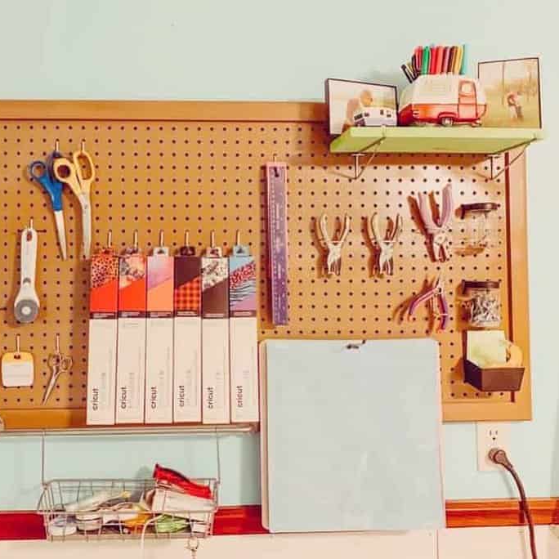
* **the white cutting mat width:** 1 ft
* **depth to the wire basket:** 6 ft
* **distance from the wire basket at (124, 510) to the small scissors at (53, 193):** 2 ft
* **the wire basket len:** 1 ft
